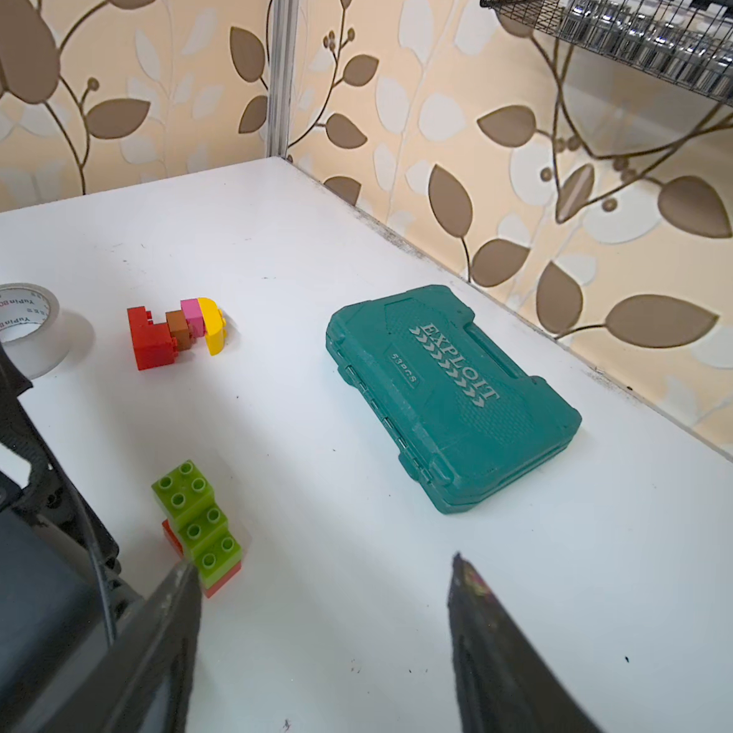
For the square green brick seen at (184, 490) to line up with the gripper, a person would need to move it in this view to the right.
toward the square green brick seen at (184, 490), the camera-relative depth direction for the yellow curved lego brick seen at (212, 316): closer
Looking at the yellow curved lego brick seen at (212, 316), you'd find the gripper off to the right in this shot.
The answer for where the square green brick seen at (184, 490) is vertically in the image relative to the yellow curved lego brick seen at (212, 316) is down.
